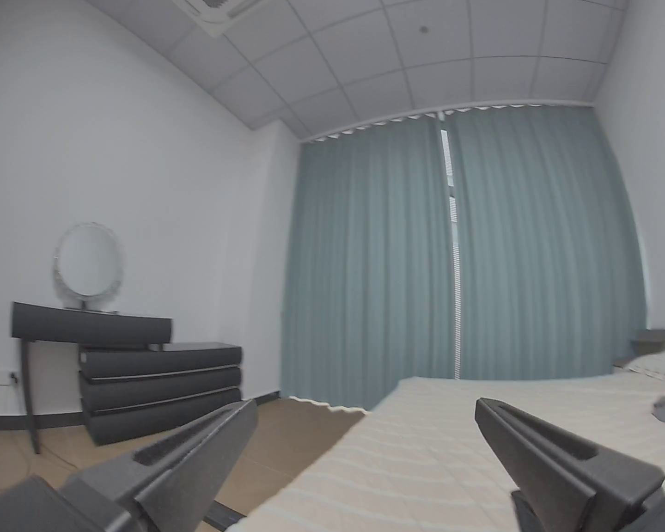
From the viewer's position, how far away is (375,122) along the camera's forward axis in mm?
2384

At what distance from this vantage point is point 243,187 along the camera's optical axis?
240.4 centimetres

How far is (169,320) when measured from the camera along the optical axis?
4.798 feet

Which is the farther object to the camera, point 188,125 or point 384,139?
point 384,139

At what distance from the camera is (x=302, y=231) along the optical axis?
8.217 feet

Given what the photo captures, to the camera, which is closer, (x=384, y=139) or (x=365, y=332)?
(x=365, y=332)

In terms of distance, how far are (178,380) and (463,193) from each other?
261.5 centimetres

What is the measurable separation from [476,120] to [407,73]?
809mm

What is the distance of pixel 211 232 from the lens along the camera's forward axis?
7.093ft

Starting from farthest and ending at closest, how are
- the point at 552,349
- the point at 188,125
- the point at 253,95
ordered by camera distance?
1. the point at 253,95
2. the point at 188,125
3. the point at 552,349

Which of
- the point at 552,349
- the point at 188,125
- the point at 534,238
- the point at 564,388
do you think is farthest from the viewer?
the point at 188,125

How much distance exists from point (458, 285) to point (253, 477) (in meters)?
1.827

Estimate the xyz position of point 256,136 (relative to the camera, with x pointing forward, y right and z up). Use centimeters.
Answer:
(255.6, -88.2, 147.1)

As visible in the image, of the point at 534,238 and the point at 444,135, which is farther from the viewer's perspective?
the point at 444,135

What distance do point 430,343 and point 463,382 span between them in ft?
1.499

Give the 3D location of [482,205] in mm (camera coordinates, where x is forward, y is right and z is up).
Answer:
(1727, 1216, 520)

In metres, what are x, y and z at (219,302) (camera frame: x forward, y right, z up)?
(2.177, -1.076, -0.323)

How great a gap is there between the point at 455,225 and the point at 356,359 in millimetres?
1406

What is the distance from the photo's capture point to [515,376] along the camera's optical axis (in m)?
1.341

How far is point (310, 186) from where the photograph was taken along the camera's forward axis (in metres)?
2.600

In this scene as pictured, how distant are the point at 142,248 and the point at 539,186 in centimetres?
318.0

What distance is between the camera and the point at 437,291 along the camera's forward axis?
1.756 meters

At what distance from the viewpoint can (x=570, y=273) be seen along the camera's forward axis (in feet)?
4.240
